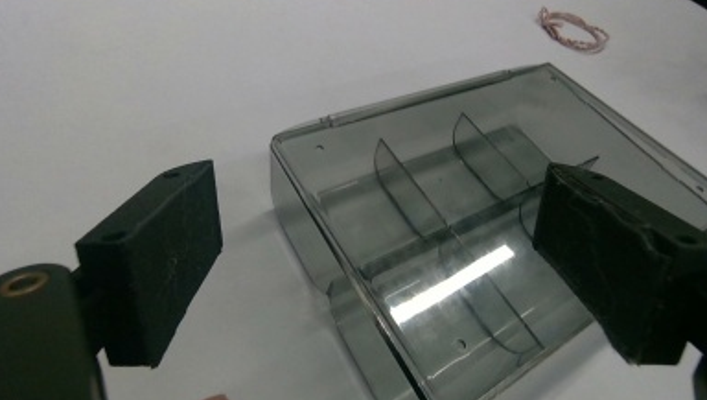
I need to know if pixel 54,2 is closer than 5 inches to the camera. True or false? False.
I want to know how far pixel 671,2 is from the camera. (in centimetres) 46.9 centimetres.
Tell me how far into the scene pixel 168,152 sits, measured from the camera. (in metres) 0.214 metres.
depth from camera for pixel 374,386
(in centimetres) 15.6 centimetres.
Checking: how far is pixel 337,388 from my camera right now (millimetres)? 160 millimetres.
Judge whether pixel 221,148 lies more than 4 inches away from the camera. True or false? True.
